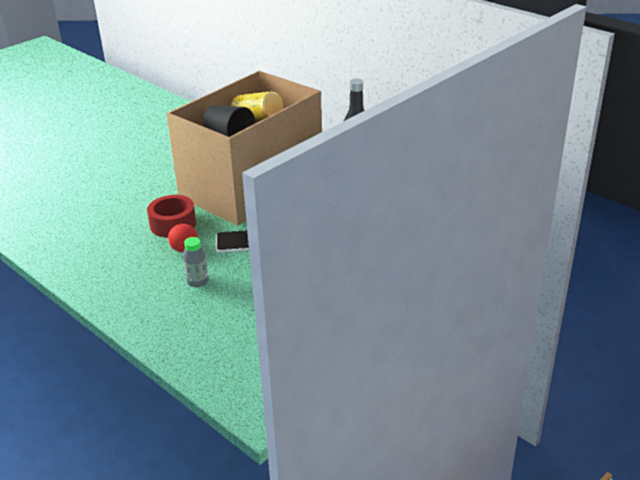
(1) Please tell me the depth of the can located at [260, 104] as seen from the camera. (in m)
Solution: Approximately 1.88 m
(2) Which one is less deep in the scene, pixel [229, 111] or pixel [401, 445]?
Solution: Pixel [401, 445]
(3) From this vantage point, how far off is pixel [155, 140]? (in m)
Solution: Approximately 2.21 m
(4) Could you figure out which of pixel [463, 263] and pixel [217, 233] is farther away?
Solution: Pixel [217, 233]
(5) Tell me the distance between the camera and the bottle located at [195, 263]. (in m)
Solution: Approximately 1.65 m
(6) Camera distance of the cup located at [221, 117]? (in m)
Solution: Approximately 1.84 m
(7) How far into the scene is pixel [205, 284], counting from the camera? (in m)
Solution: Approximately 1.69 m
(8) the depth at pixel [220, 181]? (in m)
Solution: Approximately 1.83 m
